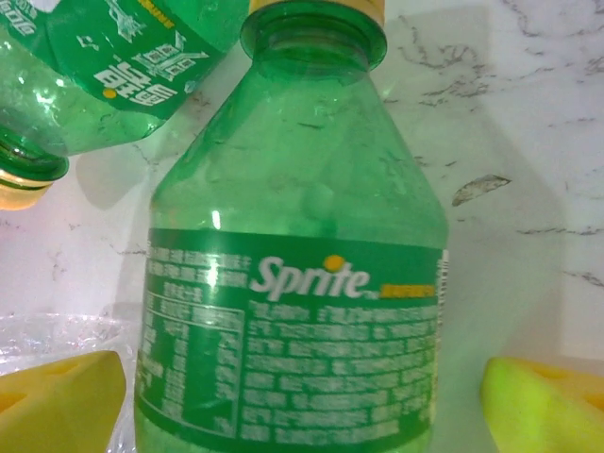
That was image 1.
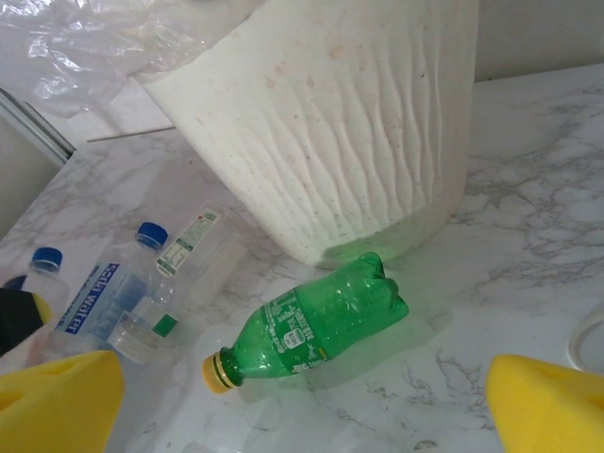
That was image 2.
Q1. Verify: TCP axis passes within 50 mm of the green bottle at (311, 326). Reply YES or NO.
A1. NO

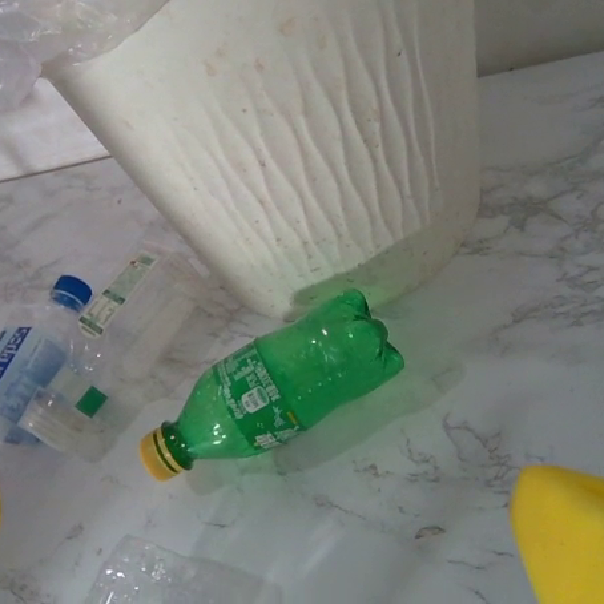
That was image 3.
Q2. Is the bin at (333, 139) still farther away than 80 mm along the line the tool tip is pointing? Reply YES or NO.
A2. YES

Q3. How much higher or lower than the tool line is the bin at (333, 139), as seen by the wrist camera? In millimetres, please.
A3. 33 up

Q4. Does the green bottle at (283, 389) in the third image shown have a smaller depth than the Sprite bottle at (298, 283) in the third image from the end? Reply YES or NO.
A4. NO

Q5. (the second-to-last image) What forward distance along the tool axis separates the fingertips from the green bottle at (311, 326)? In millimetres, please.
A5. 136

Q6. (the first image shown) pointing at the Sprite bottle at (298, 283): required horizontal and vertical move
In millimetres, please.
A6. 1 to the left / 40 up

